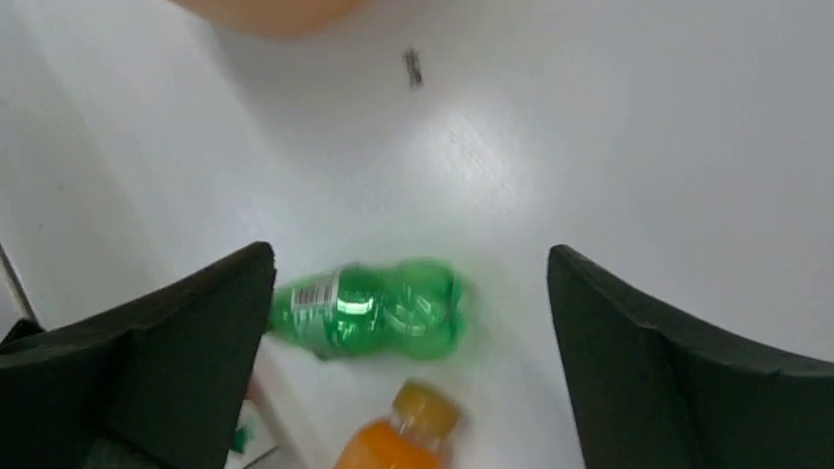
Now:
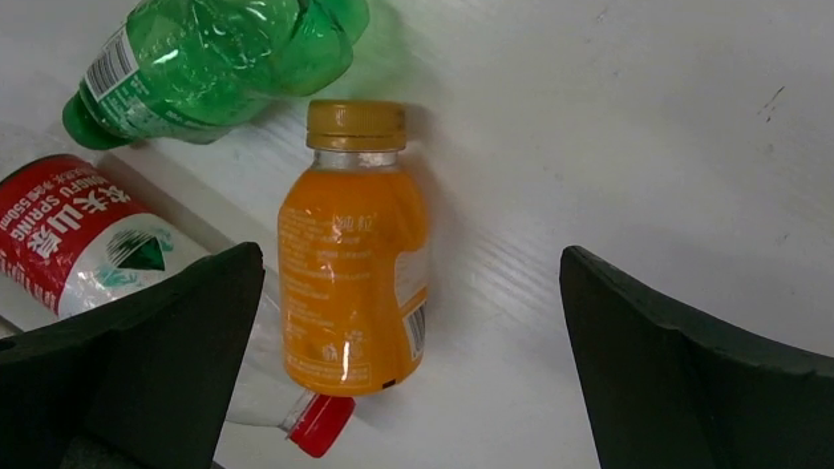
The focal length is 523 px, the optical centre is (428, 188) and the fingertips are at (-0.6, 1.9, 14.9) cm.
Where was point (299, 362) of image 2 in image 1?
out of view
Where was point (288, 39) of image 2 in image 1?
[435, 327]
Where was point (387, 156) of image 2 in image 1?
[434, 438]
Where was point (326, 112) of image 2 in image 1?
[414, 393]
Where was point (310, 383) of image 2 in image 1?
out of view
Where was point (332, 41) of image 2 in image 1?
[447, 337]
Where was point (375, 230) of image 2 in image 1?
out of view
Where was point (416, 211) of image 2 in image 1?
out of view
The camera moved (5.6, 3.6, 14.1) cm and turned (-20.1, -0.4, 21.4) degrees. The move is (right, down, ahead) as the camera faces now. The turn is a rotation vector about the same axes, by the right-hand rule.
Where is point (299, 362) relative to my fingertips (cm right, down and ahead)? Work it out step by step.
Same point in image 1: out of view, so can't triangulate
Depth by eye ~ 20.7 cm
Right of the camera = (x - centre x) * depth / focal length = (299 - 428) * 20.7 / 523 = -5.1 cm
Down from the camera = (y - centre y) * depth / focal length = (362 - 188) * 20.7 / 523 = 6.9 cm
From the fingertips = (right, down, depth) - fingertips = (-5.1, 6.9, 20.7) - (-0.6, 1.9, 14.9) = (-4.5, 5.0, 5.8) cm
Between the fingers? no
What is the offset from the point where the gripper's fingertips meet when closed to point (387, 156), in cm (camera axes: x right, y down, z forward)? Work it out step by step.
Same point in image 1: (434, 438)
Lens distortion: small
Without the rotation = (434, 438) rotated by (20.1, 0.4, -21.4) degrees = (487, 224)
Disparity in x = 487 - 387 = 100 px
Pixels from centre = 487 - 428 = 59 px
Depth = (focal length * move right - pixels from centre * move ahead) / disparity = (523 * 5.6 - 59 * 14.1) / 100 = (2928.8 - 831.9) / 100 = 2096.9 / 100 = 21.0 cm
Right of the camera = (x - centre x) * depth / focal length = (387 - 428) * 21.0 / 523 = -1.6 cm
Down from the camera = (y - centre y) * depth / focal length = (156 - 188) * 21.0 / 523 = -1.3 cm
From the fingertips = (right, down, depth) - fingertips = (-1.6, -1.3, 21.0) - (-0.6, 1.9, 14.9) = (-1.0, -3.2, 6.1) cm
Between the fingers? no
